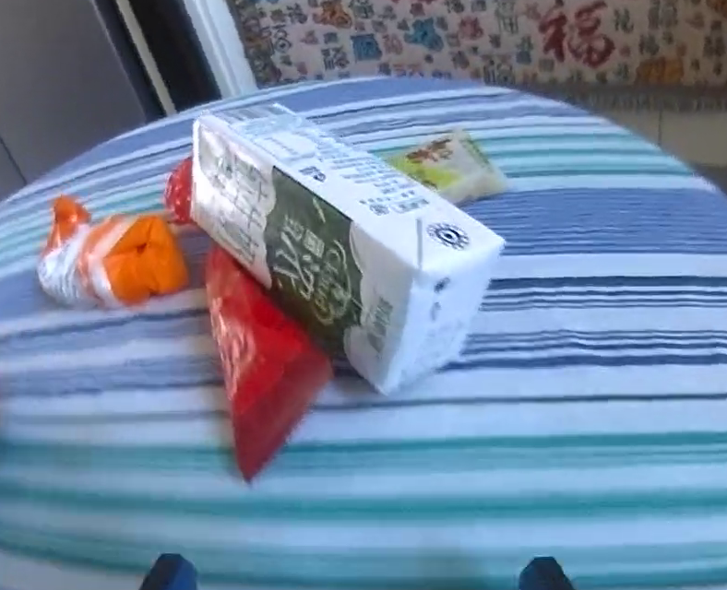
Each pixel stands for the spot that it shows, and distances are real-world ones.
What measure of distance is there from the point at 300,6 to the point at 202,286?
0.746 m

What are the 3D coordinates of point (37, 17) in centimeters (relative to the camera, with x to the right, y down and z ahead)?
(-57.1, -54.1, 82.6)

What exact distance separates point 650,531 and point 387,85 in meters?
0.342

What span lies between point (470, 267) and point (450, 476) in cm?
5.5

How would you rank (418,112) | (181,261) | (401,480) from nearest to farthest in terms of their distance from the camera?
(401,480), (181,261), (418,112)

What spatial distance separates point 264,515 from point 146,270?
0.130m

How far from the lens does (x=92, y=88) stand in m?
0.920

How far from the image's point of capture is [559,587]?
0.088 meters

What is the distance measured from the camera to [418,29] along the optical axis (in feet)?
2.675

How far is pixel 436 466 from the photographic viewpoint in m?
0.147

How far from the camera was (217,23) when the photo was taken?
832 millimetres

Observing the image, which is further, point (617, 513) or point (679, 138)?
point (679, 138)

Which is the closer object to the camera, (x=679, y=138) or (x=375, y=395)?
(x=375, y=395)

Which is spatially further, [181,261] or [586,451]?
[181,261]

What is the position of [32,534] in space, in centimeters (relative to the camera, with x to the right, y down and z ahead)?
(-11.4, 7.6, 15.7)

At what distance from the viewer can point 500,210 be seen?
234 mm

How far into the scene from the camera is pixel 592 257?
0.200 m

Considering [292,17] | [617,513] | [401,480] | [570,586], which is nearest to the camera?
[570,586]

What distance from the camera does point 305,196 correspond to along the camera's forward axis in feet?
0.518

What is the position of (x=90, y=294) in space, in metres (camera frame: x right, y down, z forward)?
(-0.122, -0.005, 0.237)

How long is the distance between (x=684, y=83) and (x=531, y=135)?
68.1 cm

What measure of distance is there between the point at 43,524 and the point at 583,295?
0.201 metres

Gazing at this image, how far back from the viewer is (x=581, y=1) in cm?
72.0
